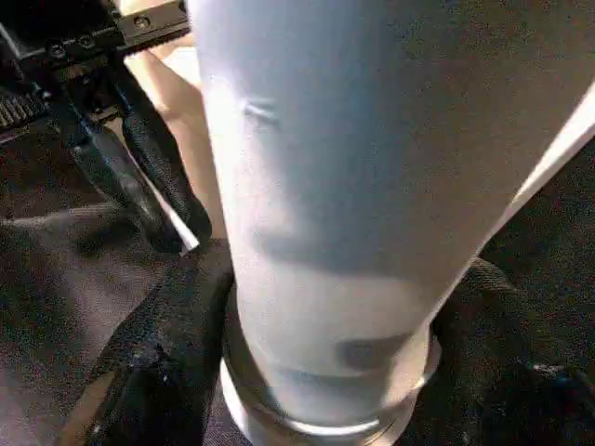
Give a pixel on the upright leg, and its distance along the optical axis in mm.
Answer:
[326, 204], 49 mm

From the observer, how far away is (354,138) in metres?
0.043

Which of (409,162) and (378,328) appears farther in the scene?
(378,328)

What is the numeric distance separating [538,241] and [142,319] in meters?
0.207

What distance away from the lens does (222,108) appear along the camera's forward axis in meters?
0.047

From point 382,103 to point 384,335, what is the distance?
0.153ft

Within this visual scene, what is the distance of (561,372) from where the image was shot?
0.205 ft

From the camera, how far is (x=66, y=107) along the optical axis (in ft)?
0.499

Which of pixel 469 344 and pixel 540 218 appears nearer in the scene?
pixel 469 344

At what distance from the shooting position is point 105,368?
65 millimetres

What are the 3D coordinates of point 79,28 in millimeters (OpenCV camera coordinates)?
(-87, -79, 147)

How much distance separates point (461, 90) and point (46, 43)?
0.531ft

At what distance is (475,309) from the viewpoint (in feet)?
0.269

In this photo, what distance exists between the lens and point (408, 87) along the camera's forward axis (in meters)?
0.039

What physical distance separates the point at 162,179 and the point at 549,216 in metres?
0.211

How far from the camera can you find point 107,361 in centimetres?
6.6

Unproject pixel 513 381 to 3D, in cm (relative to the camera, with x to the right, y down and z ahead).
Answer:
(4.0, 2.9, 6.7)

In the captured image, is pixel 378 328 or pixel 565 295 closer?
pixel 378 328
